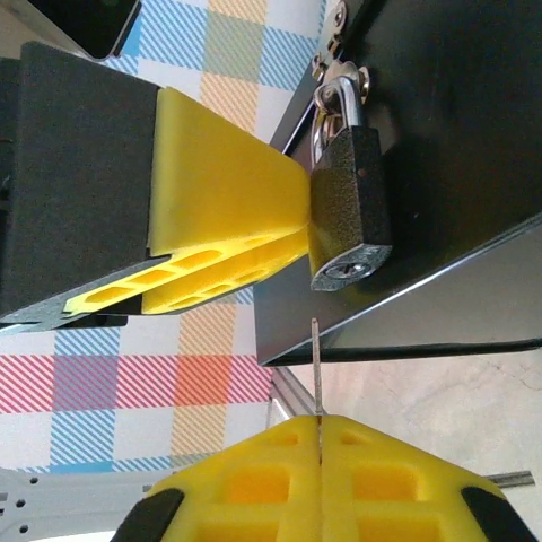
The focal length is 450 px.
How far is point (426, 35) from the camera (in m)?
0.090
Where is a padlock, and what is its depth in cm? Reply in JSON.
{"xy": [349, 230], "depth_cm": 9.6}
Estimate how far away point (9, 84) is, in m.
0.100
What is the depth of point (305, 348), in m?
0.172
